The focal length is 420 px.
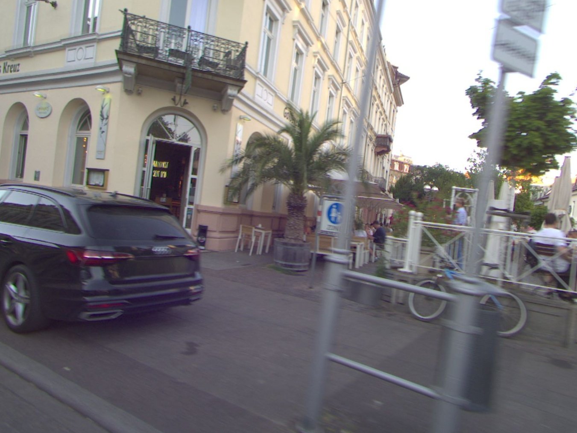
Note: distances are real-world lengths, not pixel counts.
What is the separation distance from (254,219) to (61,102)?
272 inches

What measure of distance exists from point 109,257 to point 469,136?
662 centimetres

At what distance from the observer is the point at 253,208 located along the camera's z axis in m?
15.3

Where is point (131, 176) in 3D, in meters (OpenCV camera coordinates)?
(-4.22, -1.04, 11.60)

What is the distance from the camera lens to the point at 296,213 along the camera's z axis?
36.2 feet

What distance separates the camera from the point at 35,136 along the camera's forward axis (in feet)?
45.4

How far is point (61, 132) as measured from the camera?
520 inches

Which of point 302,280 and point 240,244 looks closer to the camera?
point 302,280

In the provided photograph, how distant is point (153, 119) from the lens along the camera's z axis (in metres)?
12.1

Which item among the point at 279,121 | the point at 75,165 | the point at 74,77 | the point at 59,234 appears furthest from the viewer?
the point at 279,121

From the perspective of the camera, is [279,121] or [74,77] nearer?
[74,77]

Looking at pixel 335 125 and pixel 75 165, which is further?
pixel 75 165

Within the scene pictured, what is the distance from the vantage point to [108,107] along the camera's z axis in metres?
11.6

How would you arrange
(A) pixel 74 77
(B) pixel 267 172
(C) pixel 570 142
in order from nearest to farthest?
1. (C) pixel 570 142
2. (B) pixel 267 172
3. (A) pixel 74 77

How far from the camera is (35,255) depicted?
13.6 ft

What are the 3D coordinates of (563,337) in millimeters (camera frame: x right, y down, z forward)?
(3671, 1546, 5442)

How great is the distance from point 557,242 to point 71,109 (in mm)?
13124

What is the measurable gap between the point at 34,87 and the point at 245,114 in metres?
6.97

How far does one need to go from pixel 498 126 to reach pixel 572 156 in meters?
5.81

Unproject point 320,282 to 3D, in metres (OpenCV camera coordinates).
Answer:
(0.70, 1.37, 9.11)

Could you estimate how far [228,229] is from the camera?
12899 mm

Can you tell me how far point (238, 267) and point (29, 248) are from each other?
623cm

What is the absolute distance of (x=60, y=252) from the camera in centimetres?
408
